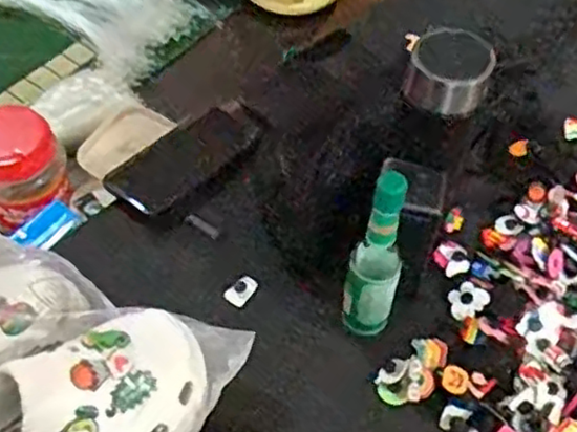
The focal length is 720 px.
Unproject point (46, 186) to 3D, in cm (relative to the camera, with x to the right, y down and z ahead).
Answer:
(-24.9, -2.9, 74.5)

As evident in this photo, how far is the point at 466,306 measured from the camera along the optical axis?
0.633 meters

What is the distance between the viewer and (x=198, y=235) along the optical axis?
69.5 cm

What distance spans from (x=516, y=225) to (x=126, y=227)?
37.1 centimetres

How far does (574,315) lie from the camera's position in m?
0.616

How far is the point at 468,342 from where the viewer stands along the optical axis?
1.999 feet

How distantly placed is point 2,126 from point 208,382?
34.5cm

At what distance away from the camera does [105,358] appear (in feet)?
1.667

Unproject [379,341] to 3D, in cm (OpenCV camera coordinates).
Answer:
(7.9, 11.0, 61.5)

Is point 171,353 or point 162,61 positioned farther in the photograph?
point 162,61

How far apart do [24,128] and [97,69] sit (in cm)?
23.9

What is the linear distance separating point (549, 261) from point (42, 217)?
0.480 meters

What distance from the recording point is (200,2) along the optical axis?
1.074m

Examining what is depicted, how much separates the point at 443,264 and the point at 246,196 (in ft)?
0.658

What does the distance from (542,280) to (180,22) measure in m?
0.654

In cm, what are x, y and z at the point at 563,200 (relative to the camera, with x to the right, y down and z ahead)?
(26.3, -1.3, 69.1)

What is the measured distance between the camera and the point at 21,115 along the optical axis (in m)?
0.709

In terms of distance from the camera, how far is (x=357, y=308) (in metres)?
0.574

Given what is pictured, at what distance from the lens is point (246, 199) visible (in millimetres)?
707
